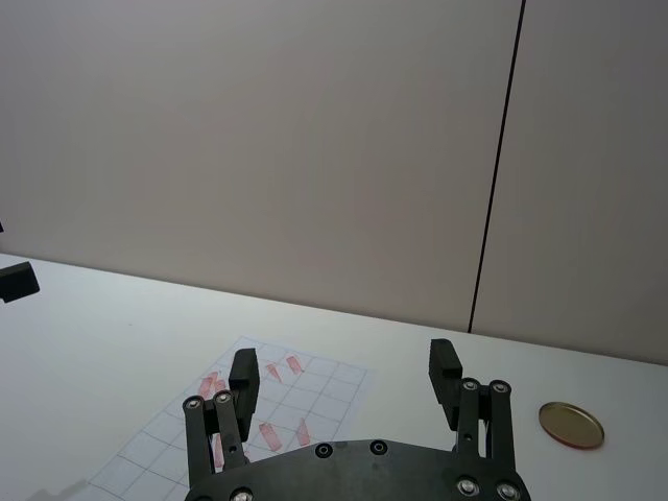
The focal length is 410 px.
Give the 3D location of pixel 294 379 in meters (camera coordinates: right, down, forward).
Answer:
(-0.048, 0.164, 0.524)

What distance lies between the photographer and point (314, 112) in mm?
568

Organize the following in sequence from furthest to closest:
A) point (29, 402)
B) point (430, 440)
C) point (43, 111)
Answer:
point (43, 111)
point (29, 402)
point (430, 440)

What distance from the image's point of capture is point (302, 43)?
53.8cm

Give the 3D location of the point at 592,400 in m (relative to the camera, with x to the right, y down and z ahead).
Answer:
(0.320, 0.184, 0.501)

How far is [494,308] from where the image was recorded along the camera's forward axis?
0.602 meters

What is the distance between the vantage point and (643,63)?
44.6 centimetres

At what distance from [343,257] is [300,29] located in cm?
32.3

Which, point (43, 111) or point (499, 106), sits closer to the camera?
point (499, 106)

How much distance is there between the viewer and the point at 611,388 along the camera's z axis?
20.40 inches

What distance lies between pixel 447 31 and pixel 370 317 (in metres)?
0.412

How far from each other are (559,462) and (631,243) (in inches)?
11.34

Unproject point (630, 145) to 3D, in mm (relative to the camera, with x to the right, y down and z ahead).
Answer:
(351, -124, 478)

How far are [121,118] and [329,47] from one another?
1.187 feet

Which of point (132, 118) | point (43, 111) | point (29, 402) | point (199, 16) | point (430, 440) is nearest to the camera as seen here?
point (430, 440)

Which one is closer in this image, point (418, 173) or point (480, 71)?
point (480, 71)

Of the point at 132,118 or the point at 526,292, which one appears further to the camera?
the point at 132,118

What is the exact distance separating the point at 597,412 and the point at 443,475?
501 millimetres

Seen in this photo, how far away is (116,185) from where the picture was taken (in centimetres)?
71.0

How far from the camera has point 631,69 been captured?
45.1 cm

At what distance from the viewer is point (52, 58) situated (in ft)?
2.132

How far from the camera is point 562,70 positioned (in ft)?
1.542

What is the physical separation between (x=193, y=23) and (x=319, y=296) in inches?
17.46
